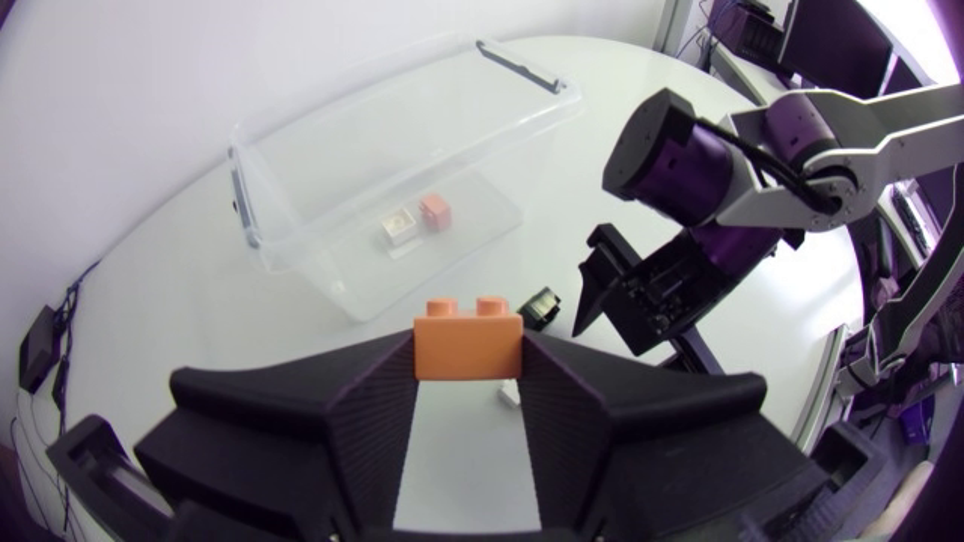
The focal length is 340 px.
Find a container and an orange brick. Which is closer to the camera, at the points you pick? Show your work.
Container: at (333, 190), depth ~ 36.4 cm
Orange brick: at (469, 334), depth ~ 9.7 cm
Depths: 9.7 < 36.4
Closer: orange brick
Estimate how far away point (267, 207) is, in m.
0.261
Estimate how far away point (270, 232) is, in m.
0.228
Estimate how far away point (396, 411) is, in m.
0.075
